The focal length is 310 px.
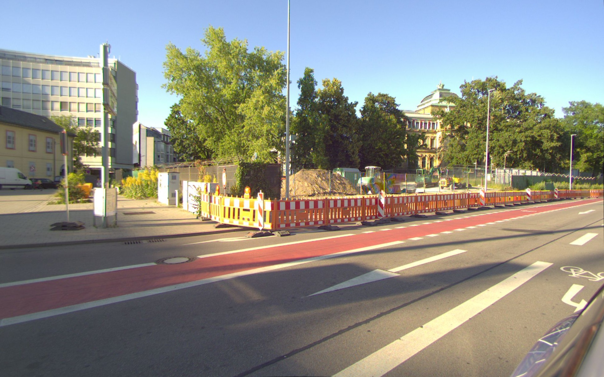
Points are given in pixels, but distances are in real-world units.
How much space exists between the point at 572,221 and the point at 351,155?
38.4 meters

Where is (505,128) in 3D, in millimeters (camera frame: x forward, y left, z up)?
(62429, -41387, 10839)

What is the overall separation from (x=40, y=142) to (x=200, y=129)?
29.9 meters

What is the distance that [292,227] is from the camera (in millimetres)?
10794

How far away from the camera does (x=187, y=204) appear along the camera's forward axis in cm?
1531

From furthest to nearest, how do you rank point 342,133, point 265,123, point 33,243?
point 342,133
point 265,123
point 33,243

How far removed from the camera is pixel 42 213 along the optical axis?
1307 centimetres

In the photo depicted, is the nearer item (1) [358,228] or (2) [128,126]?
(1) [358,228]

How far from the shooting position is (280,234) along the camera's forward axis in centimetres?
960

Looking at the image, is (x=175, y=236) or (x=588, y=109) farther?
(x=588, y=109)

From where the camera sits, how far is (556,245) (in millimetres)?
7659

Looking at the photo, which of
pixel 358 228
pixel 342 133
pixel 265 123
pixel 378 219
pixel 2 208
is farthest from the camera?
pixel 342 133

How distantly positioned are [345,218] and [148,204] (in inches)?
465

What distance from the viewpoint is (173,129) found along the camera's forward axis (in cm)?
5085

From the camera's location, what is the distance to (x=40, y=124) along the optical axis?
51.5m

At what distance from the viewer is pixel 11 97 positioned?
66.5 m

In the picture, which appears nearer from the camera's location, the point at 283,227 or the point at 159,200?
the point at 283,227

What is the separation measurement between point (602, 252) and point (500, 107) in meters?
64.2

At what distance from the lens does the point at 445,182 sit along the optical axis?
134ft

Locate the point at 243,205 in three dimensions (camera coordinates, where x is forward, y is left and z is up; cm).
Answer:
(1044, 180, -68)

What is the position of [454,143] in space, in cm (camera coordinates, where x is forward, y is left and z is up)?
(7886, -3942, 1002)

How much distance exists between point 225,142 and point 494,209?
1223 inches

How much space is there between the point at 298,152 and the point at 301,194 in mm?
25235
